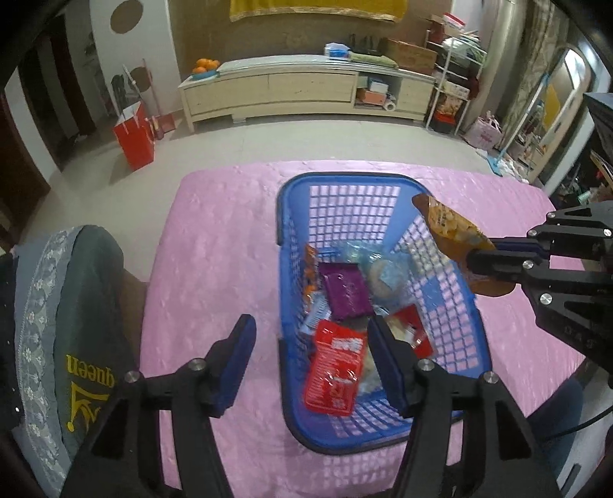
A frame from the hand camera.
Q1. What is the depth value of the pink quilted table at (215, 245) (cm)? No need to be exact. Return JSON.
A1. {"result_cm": 36}

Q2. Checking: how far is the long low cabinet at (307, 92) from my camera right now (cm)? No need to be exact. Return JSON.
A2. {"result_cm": 125}

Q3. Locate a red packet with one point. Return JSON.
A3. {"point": [335, 362]}

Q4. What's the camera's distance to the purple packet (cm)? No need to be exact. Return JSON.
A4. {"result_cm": 27}

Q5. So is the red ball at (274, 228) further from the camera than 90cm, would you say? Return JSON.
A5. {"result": null}

